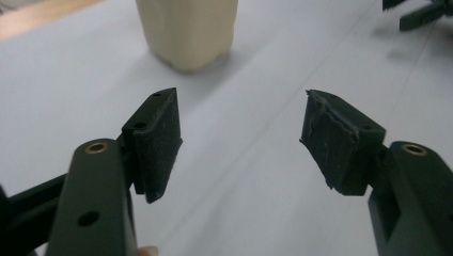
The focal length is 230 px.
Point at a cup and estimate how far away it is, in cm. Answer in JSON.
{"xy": [187, 32], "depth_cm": 20.7}
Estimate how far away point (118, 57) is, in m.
0.261
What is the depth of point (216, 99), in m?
0.233
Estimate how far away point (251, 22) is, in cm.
32.0
